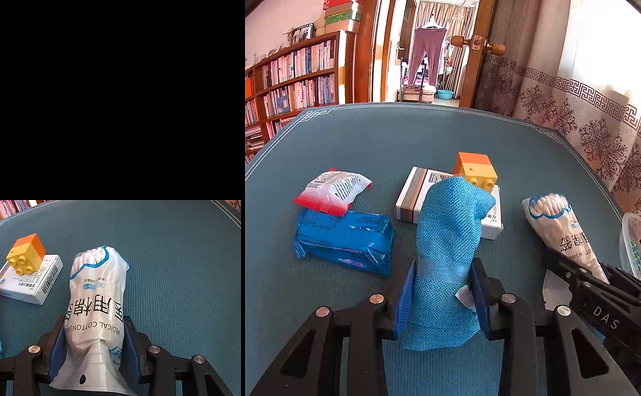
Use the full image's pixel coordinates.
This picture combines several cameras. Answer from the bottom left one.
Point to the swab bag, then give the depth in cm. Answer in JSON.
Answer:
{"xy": [98, 295], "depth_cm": 10.2}

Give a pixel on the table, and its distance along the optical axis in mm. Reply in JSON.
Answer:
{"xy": [168, 229], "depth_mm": 203}

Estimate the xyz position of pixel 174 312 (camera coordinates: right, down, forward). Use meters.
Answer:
(0.049, 0.013, 0.133)

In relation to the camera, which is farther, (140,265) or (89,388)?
(140,265)

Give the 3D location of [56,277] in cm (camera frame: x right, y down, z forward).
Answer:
(-7.8, -2.5, 17.6)

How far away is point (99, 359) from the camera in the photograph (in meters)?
0.077

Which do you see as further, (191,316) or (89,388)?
(191,316)

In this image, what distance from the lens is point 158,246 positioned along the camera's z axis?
0.186 metres

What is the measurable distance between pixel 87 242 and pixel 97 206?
0.449 feet

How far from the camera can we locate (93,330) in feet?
0.287

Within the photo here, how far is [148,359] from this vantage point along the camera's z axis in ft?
0.264

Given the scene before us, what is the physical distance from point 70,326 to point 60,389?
6.1 centimetres

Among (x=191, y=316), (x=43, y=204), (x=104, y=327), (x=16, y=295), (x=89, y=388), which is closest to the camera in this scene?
(x=89, y=388)

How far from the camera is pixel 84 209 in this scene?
28.7cm

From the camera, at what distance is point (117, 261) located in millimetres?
123

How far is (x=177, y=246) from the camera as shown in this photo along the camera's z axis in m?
0.180

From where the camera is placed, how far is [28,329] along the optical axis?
14.1 cm

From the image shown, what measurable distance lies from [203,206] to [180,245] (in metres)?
0.152
